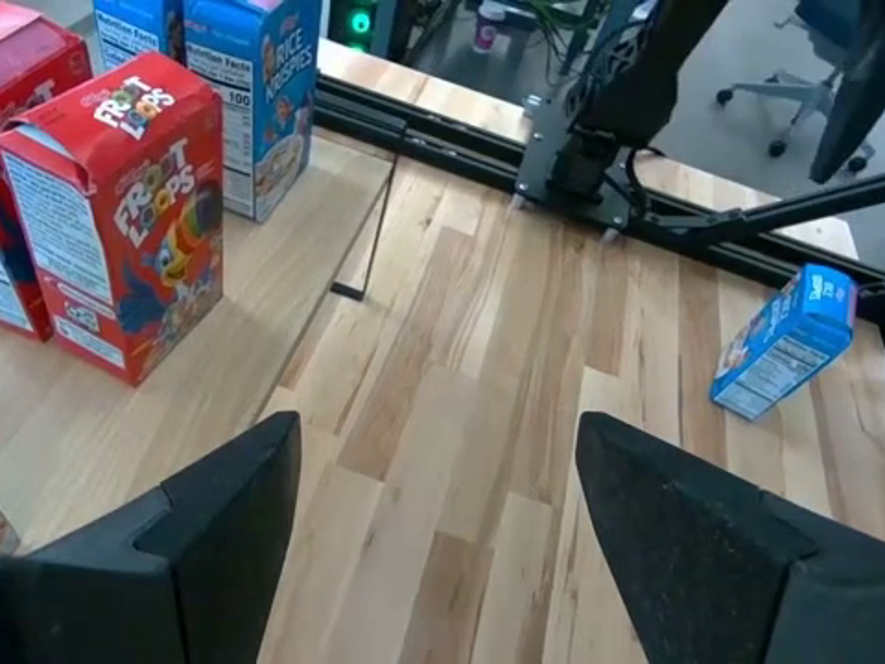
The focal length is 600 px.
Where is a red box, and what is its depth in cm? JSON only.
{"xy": [113, 150], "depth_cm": 19.5}
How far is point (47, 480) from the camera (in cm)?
24.6
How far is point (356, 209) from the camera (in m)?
0.385
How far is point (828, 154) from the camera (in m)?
0.215
